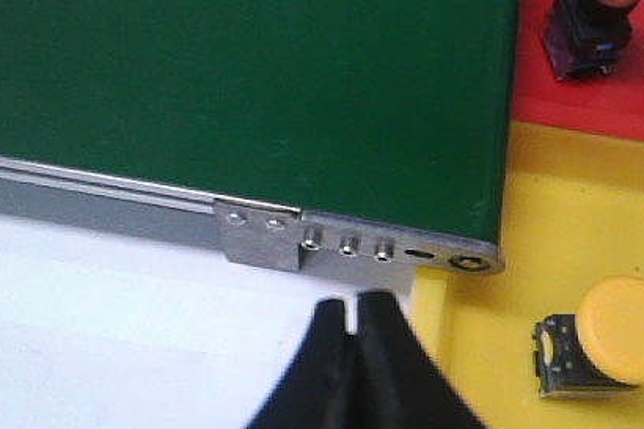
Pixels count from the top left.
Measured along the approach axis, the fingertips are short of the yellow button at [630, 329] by 0.13 m.
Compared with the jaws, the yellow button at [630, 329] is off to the right.
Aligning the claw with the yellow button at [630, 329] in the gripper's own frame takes 0.09 m right and 0.08 m down.
